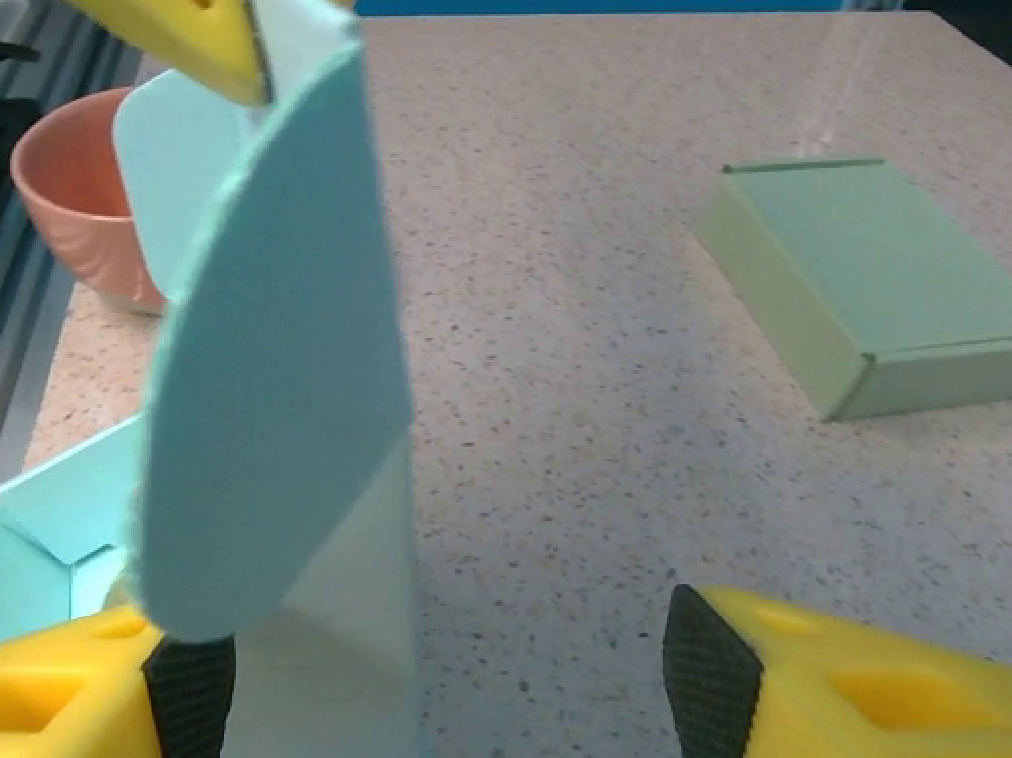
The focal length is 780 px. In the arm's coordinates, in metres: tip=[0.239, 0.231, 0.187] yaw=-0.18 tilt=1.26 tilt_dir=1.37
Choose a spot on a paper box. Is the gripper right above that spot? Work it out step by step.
Paper box: at (52, 537)
Where the gripper would land: below the picture
Gap right in the picture ≈ -0.131 m
Gap up in the picture ≈ 0.106 m
Picture right, in the arm's axes = (cos(yaw), sin(yaw)) = (cos(-0.18), sin(-0.18)) = (0.984, -0.179)
Picture up, in the arm's axes = (-sin(yaw), cos(yaw)) = (0.179, 0.984)
Move = gap right * picture right + gap up * picture up = -0.131 * (0.984, -0.179) + 0.106 * (0.179, 0.984) = (-0.110, 0.128) m
New position = tip + move = (0.239, 0.231) + (-0.110, 0.128) = (0.129, 0.359) m
Length of the move = sqrt((-0.110)^2 + 0.128^2) = 0.169 m
Lined up (within 0.02 m)? 0.169 >= 0.02, so no
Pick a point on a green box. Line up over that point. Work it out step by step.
Green box: at (880, 301)
Where the gripper would land: below the picture
Gap right in the picture ≈ 0.211 m
Gap up in the picture ≈ 0.225 m
Picture right, in the arm's axes = (cos(yaw), sin(yaw)) = (cos(-0.18), sin(-0.18)) = (0.984, -0.179)
Picture up, in the arm's axes = (-sin(yaw), cos(yaw)) = (0.179, 0.984)
Move = gap right * picture right + gap up * picture up = 0.211 * (0.984, -0.179) + 0.225 * (0.179, 0.984) = (0.248, 0.184) m
New position = tip + move = (0.239, 0.231) + (0.248, 0.184) = (0.487, 0.415) m
Length of the move = sqrt(0.248^2 + 0.184^2) = 0.309 m
Already lined up (within 0.02 m)? 0.309 >= 0.02, so no
